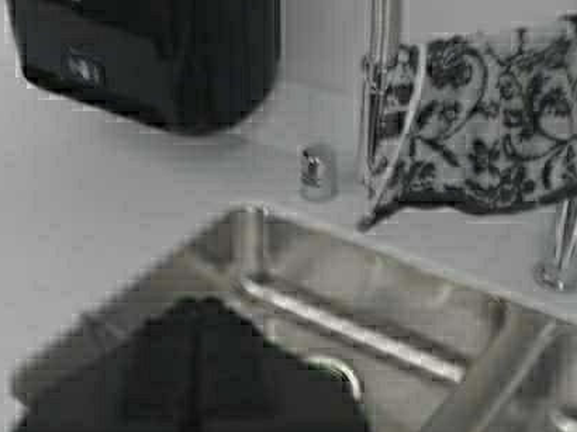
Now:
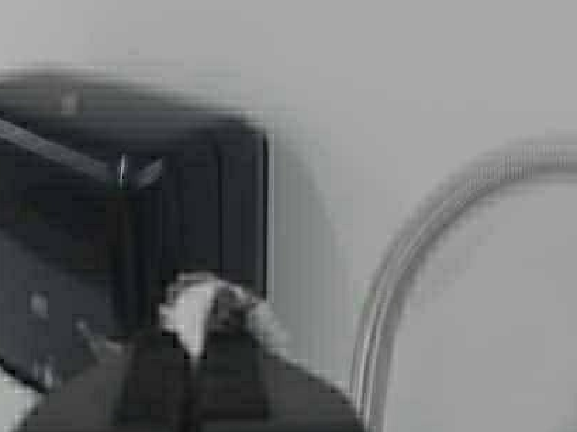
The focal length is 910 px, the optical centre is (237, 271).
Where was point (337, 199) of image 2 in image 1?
out of view
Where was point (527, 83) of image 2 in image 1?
out of view
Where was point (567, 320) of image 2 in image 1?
out of view
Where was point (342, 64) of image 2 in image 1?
out of view
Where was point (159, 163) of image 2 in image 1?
out of view
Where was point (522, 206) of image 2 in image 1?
out of view
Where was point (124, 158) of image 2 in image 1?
out of view
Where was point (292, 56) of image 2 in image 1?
out of view
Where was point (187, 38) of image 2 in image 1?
out of view
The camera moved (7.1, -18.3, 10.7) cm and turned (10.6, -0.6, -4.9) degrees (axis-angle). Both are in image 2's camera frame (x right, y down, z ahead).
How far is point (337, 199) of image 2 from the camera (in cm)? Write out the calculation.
Same point in image 1: out of view, so can't triangulate
Depth by eye ≈ 75.0 cm
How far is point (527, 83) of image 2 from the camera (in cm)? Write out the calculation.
Same point in image 1: out of view, so can't triangulate
Depth by eye ≈ 61.0 cm
